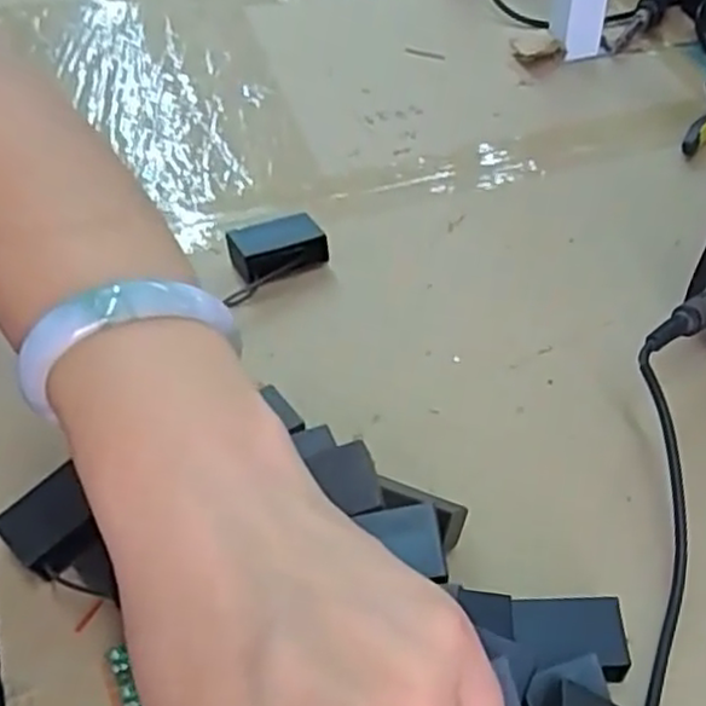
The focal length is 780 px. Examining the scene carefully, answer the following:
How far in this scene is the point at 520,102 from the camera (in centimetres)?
58.3

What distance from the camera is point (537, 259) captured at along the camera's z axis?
452mm

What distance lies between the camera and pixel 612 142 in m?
0.547

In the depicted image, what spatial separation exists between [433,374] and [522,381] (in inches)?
1.79

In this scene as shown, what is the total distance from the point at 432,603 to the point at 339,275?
0.292m

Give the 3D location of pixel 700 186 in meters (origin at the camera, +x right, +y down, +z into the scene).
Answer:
(0.227, -0.107, 0.504)

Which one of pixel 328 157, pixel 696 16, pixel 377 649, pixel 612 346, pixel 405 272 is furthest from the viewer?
pixel 696 16

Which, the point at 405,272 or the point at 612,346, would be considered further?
the point at 405,272

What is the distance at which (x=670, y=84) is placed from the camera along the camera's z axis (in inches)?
23.82

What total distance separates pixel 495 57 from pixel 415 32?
74 millimetres

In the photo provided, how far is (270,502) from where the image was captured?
201mm

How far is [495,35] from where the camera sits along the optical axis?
64.6 centimetres

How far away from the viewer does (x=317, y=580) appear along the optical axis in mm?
185

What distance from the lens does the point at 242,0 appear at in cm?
69.7

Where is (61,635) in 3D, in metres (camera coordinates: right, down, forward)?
(-0.110, 0.109, 0.305)

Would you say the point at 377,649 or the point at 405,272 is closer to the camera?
the point at 377,649

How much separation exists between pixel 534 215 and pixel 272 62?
0.847ft

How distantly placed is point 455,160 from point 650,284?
160 mm

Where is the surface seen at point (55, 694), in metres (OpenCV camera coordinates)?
(-0.107, 0.125, 0.287)

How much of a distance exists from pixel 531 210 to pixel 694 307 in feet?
0.485

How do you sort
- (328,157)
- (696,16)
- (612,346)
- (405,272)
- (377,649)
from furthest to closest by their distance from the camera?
(696,16) > (328,157) > (405,272) > (612,346) > (377,649)

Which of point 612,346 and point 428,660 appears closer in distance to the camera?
point 428,660

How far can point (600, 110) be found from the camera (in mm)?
571
